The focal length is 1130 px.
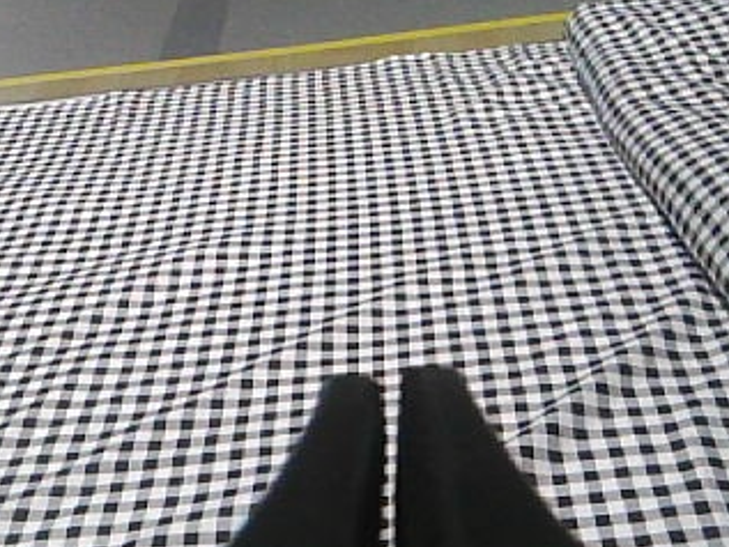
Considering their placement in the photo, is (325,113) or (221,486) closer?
(221,486)

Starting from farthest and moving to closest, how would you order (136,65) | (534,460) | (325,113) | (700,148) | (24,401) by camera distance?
(136,65)
(325,113)
(700,148)
(24,401)
(534,460)

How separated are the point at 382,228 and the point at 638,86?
1.061ft

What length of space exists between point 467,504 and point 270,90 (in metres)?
1.391

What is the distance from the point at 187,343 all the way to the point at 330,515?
88.3cm

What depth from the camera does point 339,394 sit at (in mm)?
117

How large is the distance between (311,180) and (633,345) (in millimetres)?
446

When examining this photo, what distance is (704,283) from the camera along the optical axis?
0.930 metres

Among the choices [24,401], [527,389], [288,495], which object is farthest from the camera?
[24,401]

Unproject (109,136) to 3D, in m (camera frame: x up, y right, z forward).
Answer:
(0.166, -0.310, 1.382)

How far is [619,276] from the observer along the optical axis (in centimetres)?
96.0

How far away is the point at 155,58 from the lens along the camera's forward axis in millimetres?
3165

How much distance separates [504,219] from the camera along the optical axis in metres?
1.073

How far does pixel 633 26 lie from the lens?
1.304 meters

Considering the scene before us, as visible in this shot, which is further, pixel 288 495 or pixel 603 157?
pixel 603 157

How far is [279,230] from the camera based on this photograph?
3.654 ft

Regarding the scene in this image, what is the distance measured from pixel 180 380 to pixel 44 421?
10.5 centimetres

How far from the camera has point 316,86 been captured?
1.447 metres

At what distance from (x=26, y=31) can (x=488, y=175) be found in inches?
108.79

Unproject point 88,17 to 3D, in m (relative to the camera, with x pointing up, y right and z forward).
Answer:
(0.814, -0.876, 3.584)

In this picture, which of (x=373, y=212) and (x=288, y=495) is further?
(x=373, y=212)

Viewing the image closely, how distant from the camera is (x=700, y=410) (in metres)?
0.803

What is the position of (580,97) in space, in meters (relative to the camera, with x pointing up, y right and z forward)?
(0.201, 0.248, 1.289)
